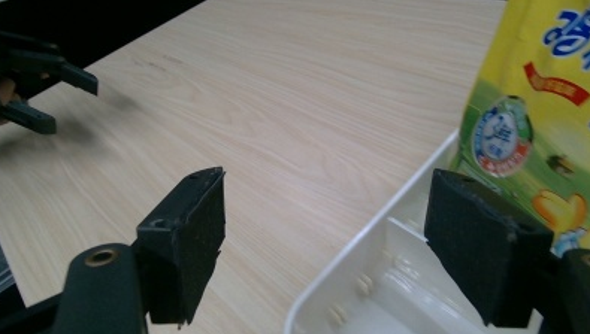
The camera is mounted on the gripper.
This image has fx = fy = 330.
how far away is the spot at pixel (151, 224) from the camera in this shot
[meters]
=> 0.067
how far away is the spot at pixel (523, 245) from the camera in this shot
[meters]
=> 0.065
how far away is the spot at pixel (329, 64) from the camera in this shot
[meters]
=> 0.398
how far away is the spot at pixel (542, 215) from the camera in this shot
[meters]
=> 0.147
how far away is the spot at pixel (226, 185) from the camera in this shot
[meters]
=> 0.299
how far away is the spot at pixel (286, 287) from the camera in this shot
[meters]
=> 0.225
